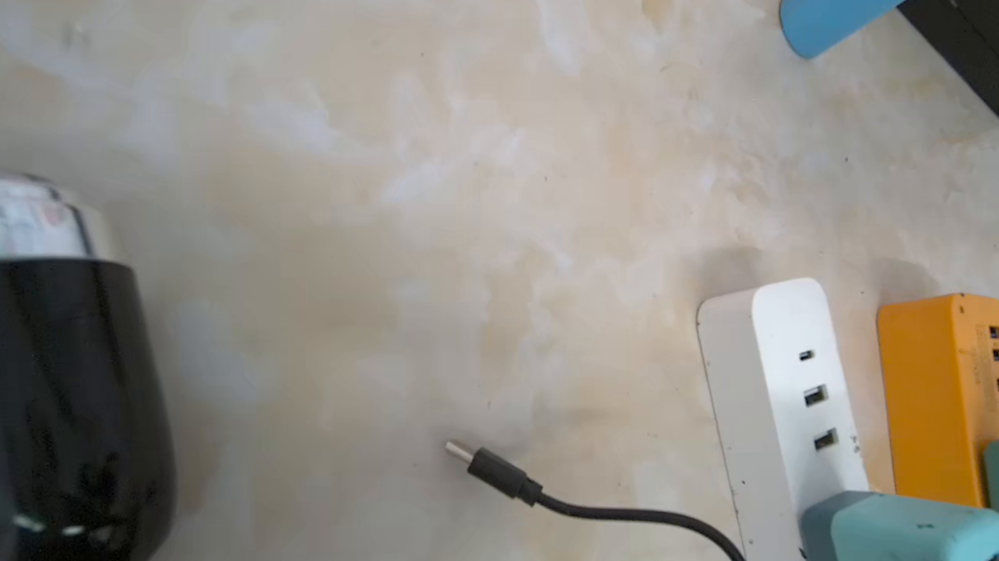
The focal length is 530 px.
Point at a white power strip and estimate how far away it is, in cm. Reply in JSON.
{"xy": [781, 401], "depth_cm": 16.4}
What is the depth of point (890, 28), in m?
0.286
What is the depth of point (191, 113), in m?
0.121
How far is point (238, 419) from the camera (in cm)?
11.7
